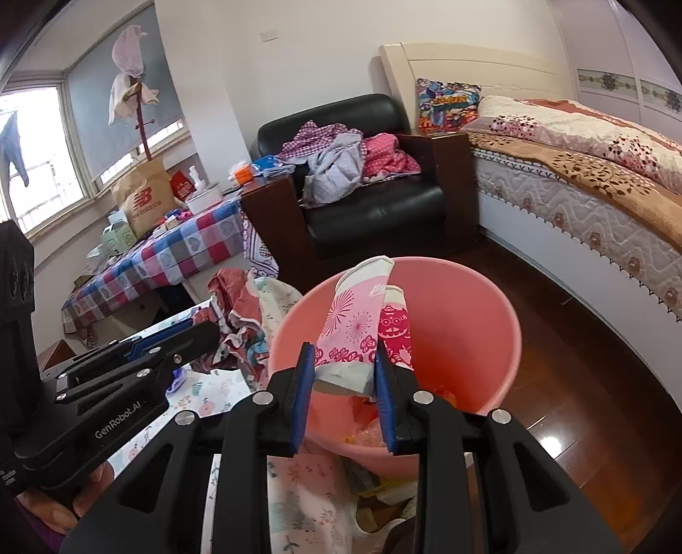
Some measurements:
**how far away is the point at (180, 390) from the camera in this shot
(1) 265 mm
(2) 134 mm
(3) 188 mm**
1

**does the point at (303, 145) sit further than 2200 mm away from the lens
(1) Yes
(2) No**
2

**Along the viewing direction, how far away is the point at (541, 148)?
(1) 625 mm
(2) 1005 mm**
1

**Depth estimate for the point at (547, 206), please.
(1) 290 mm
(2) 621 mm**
2

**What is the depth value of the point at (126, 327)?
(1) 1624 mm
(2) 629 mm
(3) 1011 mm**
3

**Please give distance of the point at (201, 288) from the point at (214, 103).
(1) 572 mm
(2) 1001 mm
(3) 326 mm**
2

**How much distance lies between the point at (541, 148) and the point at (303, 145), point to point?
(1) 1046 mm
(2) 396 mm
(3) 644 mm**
1

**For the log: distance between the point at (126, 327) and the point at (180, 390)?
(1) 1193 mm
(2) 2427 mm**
1

